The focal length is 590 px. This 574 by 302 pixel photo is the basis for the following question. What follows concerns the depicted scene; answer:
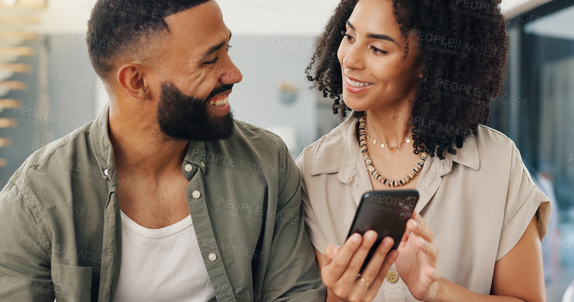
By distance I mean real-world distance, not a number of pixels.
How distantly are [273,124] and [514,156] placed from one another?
455 cm

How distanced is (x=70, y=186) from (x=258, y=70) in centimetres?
470

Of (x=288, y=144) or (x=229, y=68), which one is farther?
(x=288, y=144)

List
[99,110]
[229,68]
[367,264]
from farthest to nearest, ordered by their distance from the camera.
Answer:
[99,110], [229,68], [367,264]

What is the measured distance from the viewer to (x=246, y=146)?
149 cm

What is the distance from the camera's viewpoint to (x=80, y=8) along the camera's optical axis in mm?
5989

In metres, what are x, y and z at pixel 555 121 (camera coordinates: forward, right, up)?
(4.15, 1.89, 0.21)

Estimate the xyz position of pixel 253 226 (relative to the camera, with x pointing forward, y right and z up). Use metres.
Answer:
(1.41, -0.08, -0.18)

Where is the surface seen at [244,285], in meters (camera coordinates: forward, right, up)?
(1.37, -0.10, -0.31)

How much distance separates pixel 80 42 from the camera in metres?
5.99

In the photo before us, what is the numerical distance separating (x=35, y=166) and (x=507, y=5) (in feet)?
13.2

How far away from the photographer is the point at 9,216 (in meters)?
1.21

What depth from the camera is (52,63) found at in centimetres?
597

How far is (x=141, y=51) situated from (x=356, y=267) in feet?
2.16

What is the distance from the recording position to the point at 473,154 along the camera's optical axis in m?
1.45

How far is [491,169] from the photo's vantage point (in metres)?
1.42

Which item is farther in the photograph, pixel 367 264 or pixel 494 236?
pixel 494 236

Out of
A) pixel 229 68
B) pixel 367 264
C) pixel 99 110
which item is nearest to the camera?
pixel 367 264

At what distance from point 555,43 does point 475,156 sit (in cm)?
313

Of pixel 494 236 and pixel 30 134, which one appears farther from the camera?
pixel 30 134

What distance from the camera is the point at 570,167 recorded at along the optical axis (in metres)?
3.91

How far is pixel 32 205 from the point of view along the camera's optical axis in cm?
122

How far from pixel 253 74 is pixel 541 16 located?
2733mm
